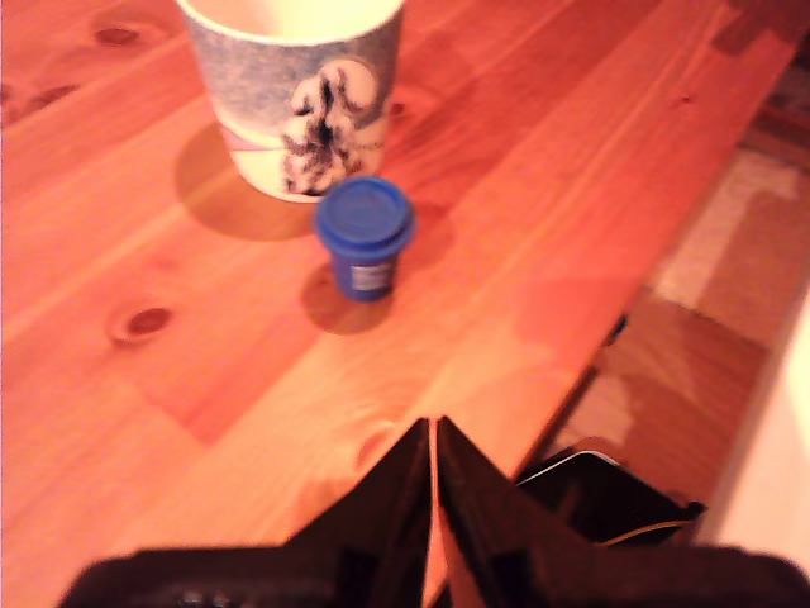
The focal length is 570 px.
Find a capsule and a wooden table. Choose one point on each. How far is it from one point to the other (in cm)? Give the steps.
Capsule: at (365, 251), depth ≈ 19.7 cm
Wooden table: at (153, 419), depth ≈ 19.7 cm
Offset in the image plane ≈ 9.3 cm
Depth offset = 19.7 - 19.7 = 0.0 cm
Distance = √(offset in the image plane² + depth offset²) = √(9.3² + 0.0²) = 9.3 cm
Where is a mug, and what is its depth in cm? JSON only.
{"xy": [298, 95], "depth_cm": 20.4}
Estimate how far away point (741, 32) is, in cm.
36.0
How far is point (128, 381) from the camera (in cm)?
20.4
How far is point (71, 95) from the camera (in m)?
0.281
